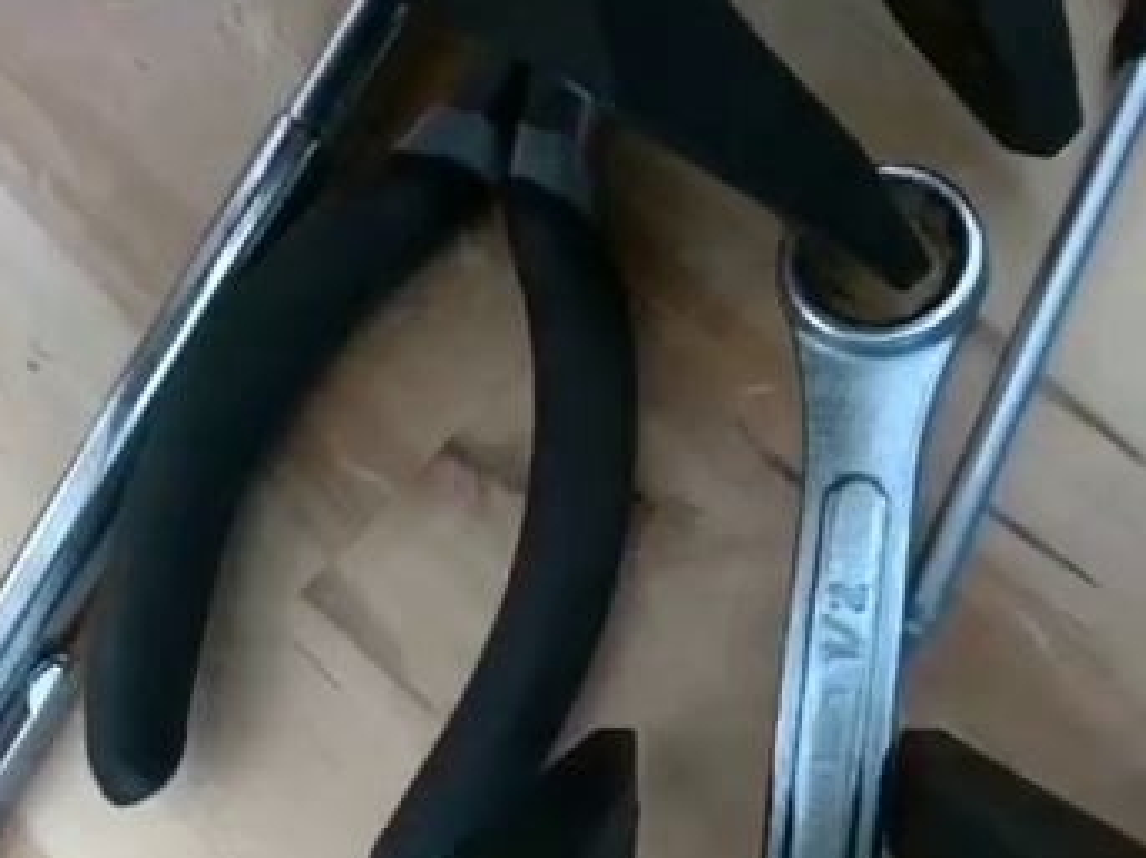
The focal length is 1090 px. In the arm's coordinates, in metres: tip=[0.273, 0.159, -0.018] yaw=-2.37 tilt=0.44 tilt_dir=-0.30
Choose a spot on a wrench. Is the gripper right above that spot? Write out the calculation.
Wrench: at (840, 692)
Spot straight below the gripper: (780, 763)
Error right in the image ≈ 0.008 m
Error up in the image ≈ 0.008 m
Image right, in the arm's axes = (cos(yaw), sin(yaw)) = (cos(-2.37), sin(-2.37)) = (-0.717, -0.697)
Image up, in the arm's axes = (-sin(yaw), cos(yaw)) = (0.697, -0.717)
Move = error right · image right + error up · image up = 0.008 · (-0.717, -0.697) + 0.008 · (0.697, -0.717) = (0.000, -0.011) m
Target = tip + move = (0.273, 0.159) + (0.000, -0.011) = (0.273, 0.148) m
Length of the move = √(0.000² + (-0.011)²) = 0.011 m
Lined up (within 0.02 m)? 0.011 < 0.02, so yes
